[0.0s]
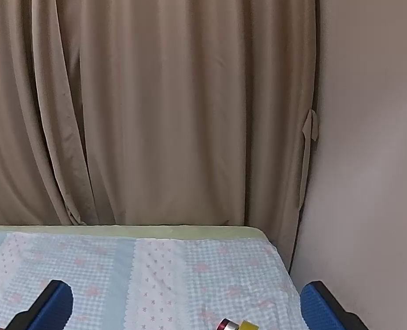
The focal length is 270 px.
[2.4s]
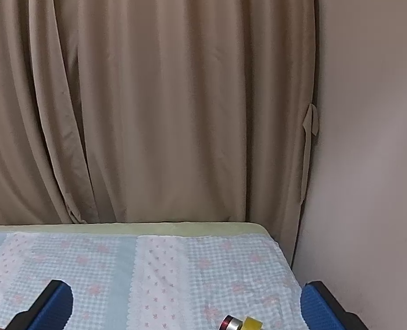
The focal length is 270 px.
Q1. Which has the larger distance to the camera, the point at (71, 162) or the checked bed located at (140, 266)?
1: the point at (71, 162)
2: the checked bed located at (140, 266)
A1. 1

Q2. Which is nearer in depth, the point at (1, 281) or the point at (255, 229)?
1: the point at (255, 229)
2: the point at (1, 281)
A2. 2

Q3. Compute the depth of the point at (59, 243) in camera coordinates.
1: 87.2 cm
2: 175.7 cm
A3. 1

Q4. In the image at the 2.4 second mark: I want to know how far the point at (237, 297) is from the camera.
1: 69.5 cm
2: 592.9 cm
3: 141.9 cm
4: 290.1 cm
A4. 1

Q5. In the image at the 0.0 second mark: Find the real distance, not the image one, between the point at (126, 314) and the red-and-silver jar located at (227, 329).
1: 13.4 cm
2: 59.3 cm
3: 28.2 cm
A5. 3

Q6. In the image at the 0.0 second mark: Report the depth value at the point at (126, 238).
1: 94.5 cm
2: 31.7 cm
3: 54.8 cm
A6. 1

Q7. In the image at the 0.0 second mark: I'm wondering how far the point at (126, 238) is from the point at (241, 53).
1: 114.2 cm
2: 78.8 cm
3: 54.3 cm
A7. 2

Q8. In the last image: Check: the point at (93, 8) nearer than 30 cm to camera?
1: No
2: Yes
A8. 1

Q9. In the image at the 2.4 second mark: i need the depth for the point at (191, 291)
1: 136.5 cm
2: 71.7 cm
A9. 2

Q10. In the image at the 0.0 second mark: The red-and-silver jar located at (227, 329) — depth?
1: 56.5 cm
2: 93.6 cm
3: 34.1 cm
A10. 1

